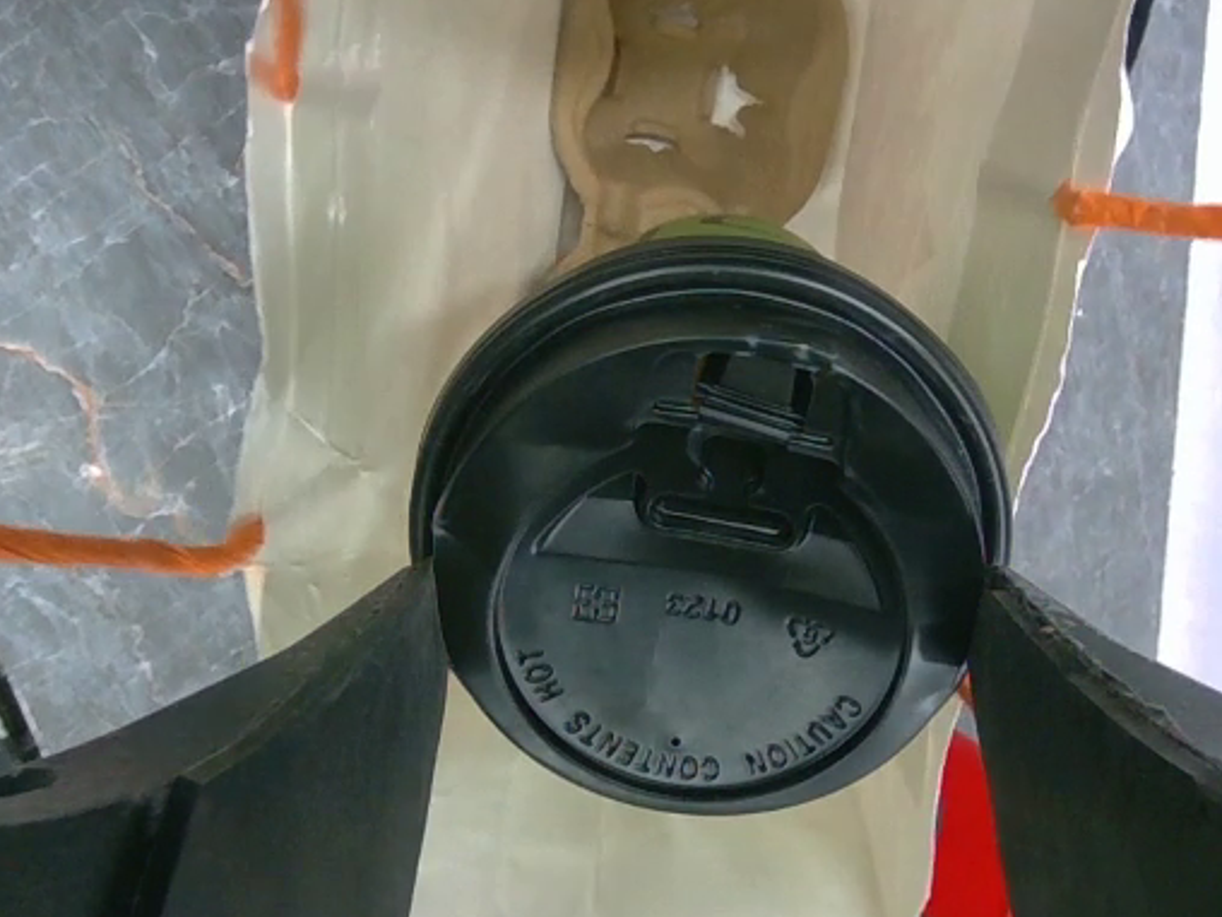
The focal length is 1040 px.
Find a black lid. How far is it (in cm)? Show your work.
Pixel: (708, 521)
Endpoints: (602, 793), (807, 253)
Size in the image = √((807 - 602)² + (793 - 253)²) = 578 px
Actual size ≈ 8.3 cm
Distance = focal length × actual size / size in the image = 1040 × 8.3 / 578 = 14.9 cm
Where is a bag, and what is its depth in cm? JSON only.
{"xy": [405, 176], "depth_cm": 22.2}
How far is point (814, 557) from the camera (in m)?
0.139
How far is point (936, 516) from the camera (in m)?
0.136
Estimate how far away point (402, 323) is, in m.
0.230
